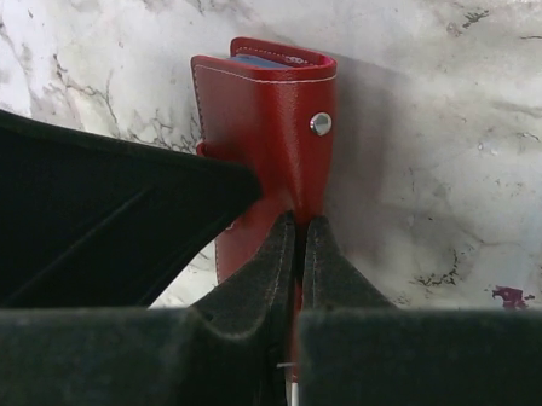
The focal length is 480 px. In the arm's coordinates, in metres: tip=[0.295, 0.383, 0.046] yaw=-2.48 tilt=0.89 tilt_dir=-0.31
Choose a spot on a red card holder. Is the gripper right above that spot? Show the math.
Red card holder: pixel (267, 116)
Going straight down, the gripper lands at: (356, 207)
Offset right in the picture: about -0.004 m
Offset up in the picture: about 0.035 m
Picture right, in the arm's axes = (cos(yaw), sin(yaw)) = (cos(-2.48), sin(-2.48)) = (-0.789, -0.614)
Picture up, in the arm's axes = (-sin(yaw), cos(yaw)) = (0.614, -0.789)
Move = offset right * picture right + offset up * picture up = -0.004 * (-0.789, -0.614) + 0.035 * (0.614, -0.789) = (0.025, -0.025) m
Goal = tip + move = (0.295, 0.383) + (0.025, -0.025) = (0.320, 0.358) m
Length of the move = sqrt(0.025^2 + (-0.025)^2) = 0.035 m
Lined up (within 0.02 m)? 0.035 >= 0.02, so no
